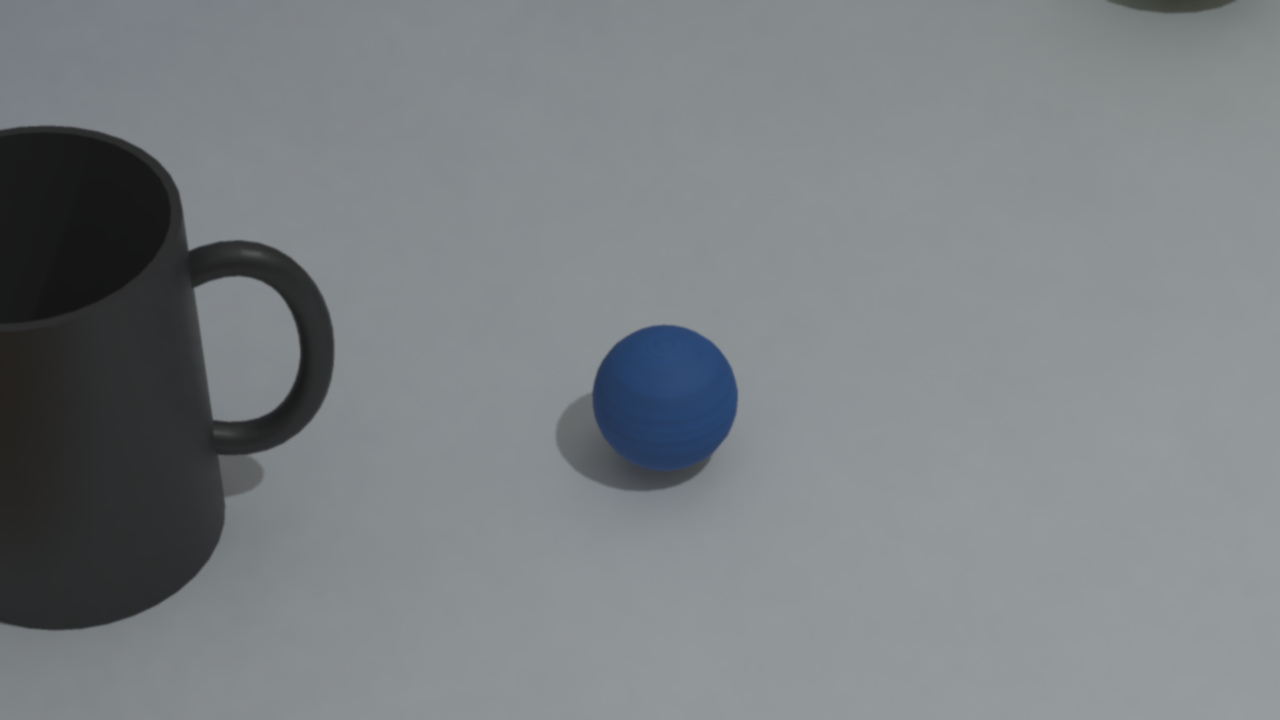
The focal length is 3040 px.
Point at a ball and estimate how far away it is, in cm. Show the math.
Position in the image: (665, 397)
Endpoints: (592, 398), (737, 398)
Apparent span = 737 − 592 = 145 px
Physical span ≈ 4.2 cm
Distance = focal length × physical span / apparent span = 3040 × 4.2 / 145 = 88.1 cm
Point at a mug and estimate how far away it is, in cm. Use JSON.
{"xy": [118, 380], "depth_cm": 80.2}
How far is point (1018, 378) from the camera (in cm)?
92.7
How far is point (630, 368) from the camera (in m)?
0.87
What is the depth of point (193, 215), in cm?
98.8
